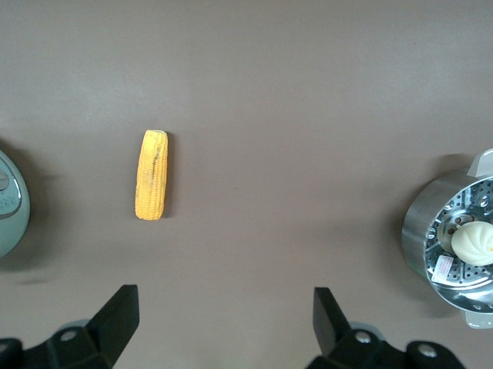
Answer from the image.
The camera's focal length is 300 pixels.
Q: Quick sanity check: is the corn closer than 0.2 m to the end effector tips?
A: Nope.
